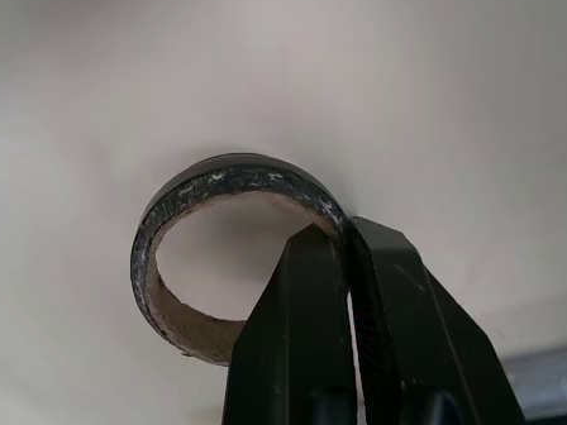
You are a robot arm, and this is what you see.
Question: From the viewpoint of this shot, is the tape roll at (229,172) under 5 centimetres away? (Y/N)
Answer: N

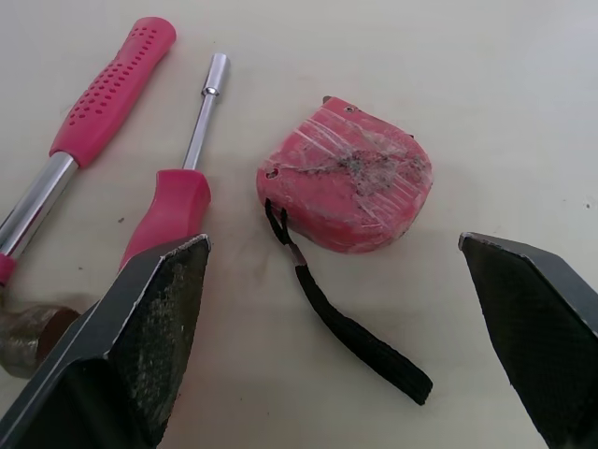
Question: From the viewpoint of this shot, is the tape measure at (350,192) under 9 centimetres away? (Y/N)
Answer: N

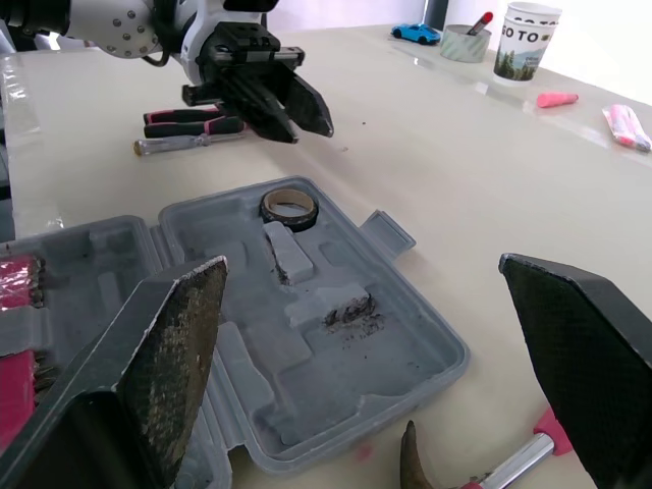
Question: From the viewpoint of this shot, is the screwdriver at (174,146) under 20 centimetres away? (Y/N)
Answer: N

